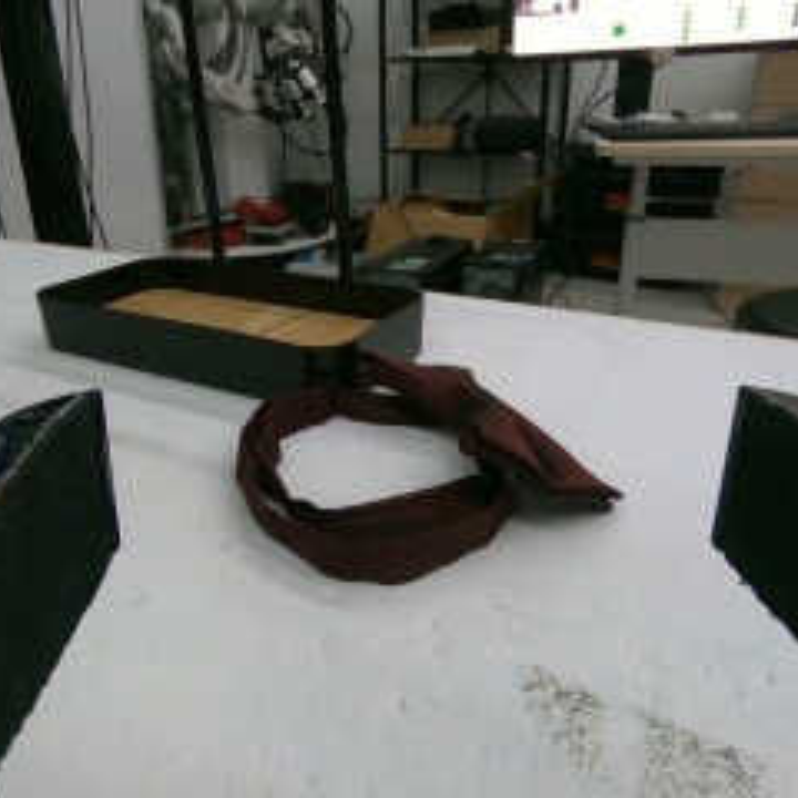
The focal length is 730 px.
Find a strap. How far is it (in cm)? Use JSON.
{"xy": [380, 540], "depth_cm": 20.4}
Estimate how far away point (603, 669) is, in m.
0.175
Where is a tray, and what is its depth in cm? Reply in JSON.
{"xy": [217, 337], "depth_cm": 32.5}
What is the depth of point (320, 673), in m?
0.177
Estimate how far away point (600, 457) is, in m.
0.270
